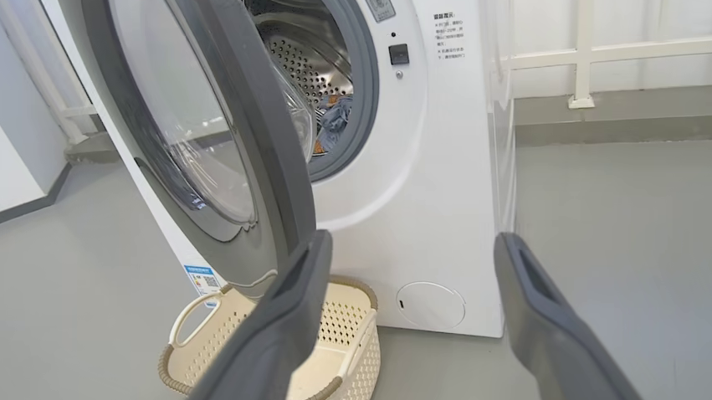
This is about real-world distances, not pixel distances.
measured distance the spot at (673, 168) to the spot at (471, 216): 0.75 meters
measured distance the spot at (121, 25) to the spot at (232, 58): 0.38 meters
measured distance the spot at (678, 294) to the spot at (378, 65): 0.60 meters
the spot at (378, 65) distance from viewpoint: 0.46 meters
